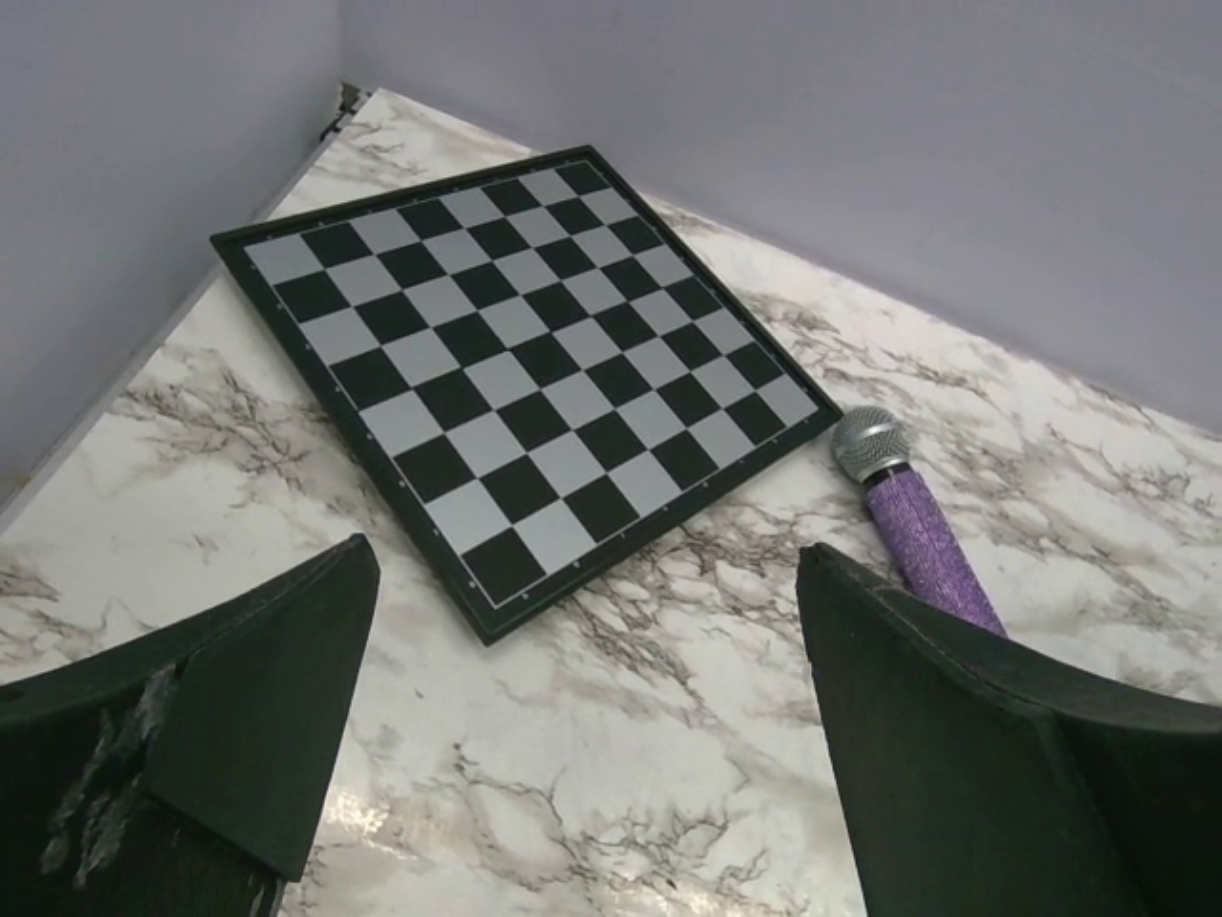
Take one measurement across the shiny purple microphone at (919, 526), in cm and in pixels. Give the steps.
Actual span ≈ 4.1 cm
Edge pixels: (885, 544), (941, 515)
Span in pixels = √((941 - 885)² + (544 - 515)²) = 63 px
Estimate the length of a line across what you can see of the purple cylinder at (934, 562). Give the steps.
Actual span ≈ 4.1 cm
Edge pixels: (905, 578), (961, 548)
Span in pixels = √((961 - 905)² + (578 - 548)²) = 64 px
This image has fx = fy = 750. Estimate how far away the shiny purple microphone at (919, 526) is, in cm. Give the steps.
Distance = focal length × actual span / span in pixels = 750 × 4.1 / 63 = 48.8 cm
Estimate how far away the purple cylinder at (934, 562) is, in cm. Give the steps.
Distance = focal length × actual span / span in pixels = 750 × 4.1 / 64 = 48.0 cm
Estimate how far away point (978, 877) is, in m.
0.077
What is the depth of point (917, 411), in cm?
60.9
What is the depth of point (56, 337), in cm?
40.0
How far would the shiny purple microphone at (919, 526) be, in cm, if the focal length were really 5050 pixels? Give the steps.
Distance = focal length × actual span / span in pixels = 5050 × 4.1 / 63 = 328.7 cm
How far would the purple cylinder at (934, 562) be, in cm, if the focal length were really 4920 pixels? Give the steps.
Distance = focal length × actual span / span in pixels = 4920 × 4.1 / 64 = 315.2 cm
